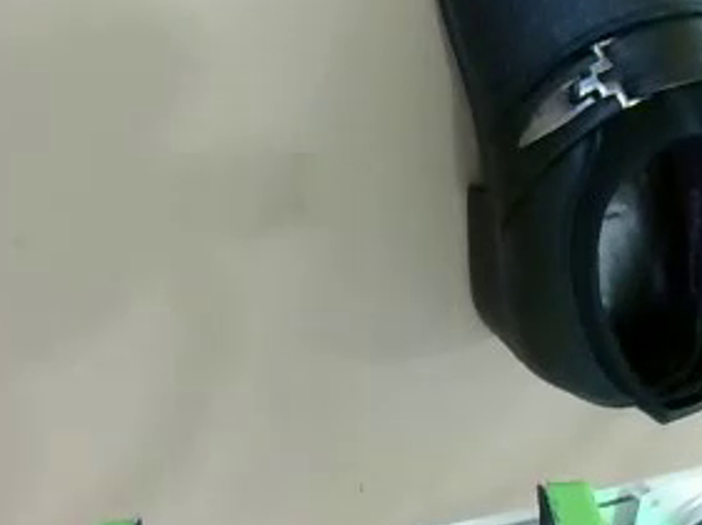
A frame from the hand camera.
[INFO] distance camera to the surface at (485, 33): 0.302m
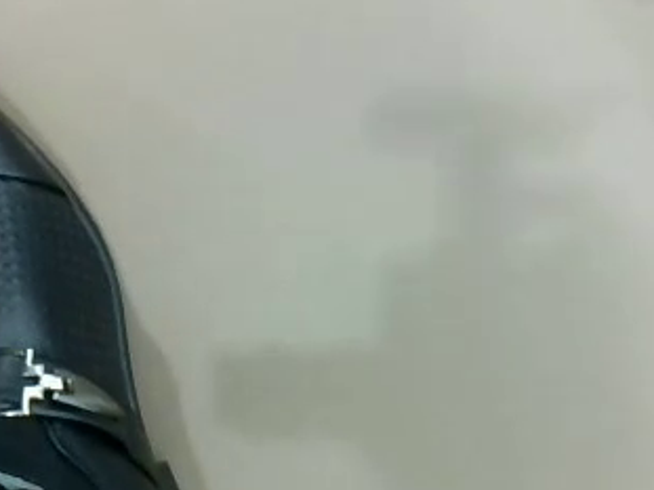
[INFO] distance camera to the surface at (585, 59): 0.296m
